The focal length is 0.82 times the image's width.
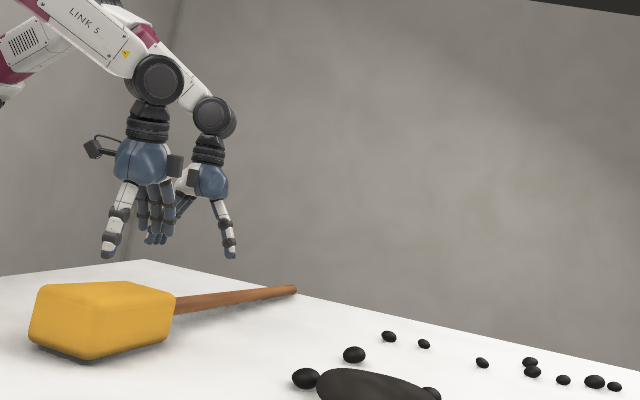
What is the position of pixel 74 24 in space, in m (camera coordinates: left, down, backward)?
(0.306, -0.219, -0.658)

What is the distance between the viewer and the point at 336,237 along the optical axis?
3.323m

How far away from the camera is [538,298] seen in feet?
10.358

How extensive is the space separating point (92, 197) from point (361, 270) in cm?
163.6

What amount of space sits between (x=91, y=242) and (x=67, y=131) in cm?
72.7

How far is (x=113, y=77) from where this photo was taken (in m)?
2.946

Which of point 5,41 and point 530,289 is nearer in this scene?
point 5,41

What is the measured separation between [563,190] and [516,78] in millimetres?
738

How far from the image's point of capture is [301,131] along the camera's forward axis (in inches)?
133.37

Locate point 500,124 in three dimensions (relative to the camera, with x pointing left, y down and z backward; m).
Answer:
(-1.106, -0.463, -3.240)

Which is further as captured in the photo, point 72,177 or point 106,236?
point 72,177

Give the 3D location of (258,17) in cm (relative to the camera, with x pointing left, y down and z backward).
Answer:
(40.3, -119.6, -346.4)

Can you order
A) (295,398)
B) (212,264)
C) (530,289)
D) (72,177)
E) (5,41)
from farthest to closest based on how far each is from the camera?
(212,264) > (530,289) > (72,177) > (5,41) > (295,398)

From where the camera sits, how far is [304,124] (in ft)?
11.115

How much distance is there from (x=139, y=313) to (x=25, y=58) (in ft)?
1.984

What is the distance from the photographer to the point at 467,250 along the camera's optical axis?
3.222 meters

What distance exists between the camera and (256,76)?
11.299 feet

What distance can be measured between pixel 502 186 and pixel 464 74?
2.402 ft

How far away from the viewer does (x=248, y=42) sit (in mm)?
3463

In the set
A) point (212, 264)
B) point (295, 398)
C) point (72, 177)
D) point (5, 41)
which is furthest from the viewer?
point (212, 264)

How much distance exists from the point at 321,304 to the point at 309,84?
84.80 inches

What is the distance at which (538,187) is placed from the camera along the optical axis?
125.68 inches
